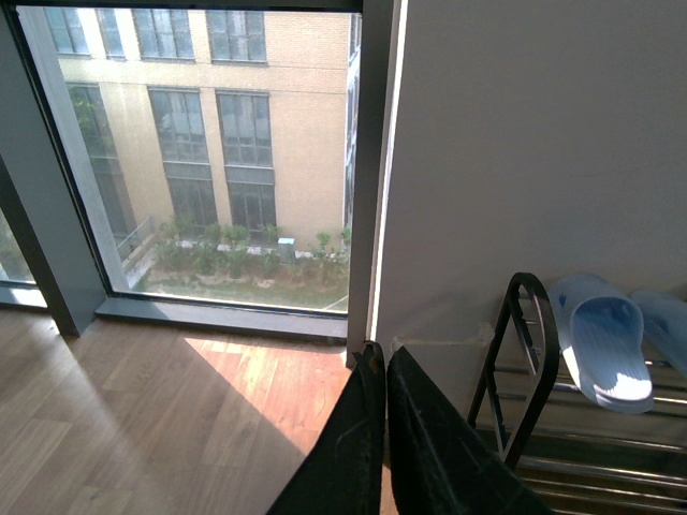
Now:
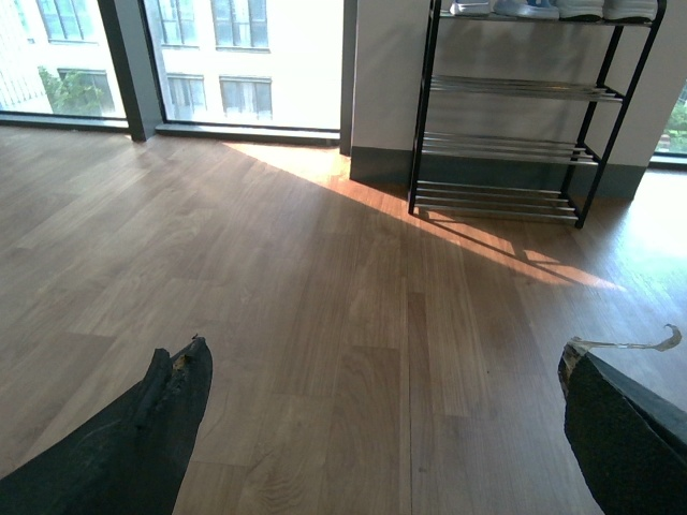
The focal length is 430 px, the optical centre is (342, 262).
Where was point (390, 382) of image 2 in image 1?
hidden
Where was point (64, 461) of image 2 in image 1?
on the gripper
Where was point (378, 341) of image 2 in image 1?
hidden
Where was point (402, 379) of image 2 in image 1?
hidden
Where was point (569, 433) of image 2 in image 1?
on the gripper
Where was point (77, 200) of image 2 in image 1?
hidden
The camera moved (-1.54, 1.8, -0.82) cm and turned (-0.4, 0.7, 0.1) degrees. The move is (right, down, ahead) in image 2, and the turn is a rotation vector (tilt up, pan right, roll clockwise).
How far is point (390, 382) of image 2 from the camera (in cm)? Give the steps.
Same point in image 1: hidden, so can't triangulate
Estimated depth ≈ 73.5 cm
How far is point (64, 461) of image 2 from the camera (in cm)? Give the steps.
Same point in image 1: it moves with the camera, so can't triangulate
Estimated depth ≈ 6.2 cm
